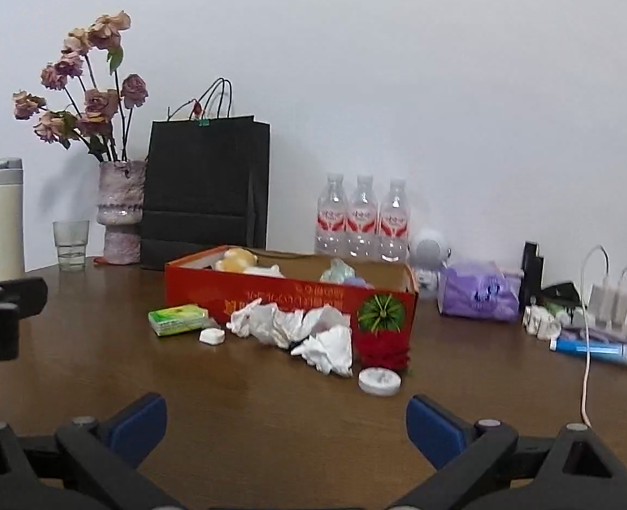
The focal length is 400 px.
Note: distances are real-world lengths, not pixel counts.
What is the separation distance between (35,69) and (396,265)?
4.012 ft

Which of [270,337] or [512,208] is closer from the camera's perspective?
[270,337]

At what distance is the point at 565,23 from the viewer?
69.6 cm

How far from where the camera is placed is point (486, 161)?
78.6cm

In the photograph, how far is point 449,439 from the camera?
0.098 meters

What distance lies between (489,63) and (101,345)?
88.6 cm

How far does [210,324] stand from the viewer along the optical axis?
0.477 metres

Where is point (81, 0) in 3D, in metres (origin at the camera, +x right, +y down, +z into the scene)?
(-0.678, -0.807, 0.903)

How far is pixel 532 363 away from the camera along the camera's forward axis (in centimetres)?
45.4

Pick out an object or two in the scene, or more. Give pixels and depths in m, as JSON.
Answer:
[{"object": "round white plastic lid", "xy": [378, 382], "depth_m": 0.363}, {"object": "crumpled white paper tissues", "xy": [293, 327], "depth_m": 0.422}, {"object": "green tissue packet", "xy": [177, 319], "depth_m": 0.453}, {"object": "shallow red cardboard box", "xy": [287, 295], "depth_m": 0.486}, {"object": "brown wooden table", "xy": [97, 374], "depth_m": 0.336}, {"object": "small white square case", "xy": [212, 337], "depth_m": 0.441}]

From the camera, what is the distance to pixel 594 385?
15.31 inches

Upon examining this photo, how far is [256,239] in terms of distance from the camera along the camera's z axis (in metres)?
0.844

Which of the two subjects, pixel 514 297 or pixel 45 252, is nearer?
pixel 514 297

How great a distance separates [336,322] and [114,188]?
0.648 m

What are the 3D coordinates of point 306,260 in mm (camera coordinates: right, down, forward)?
(-12, 10, 709)

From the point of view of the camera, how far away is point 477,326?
598 millimetres

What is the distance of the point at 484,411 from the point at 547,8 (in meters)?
0.907

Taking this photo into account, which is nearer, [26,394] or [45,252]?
[26,394]
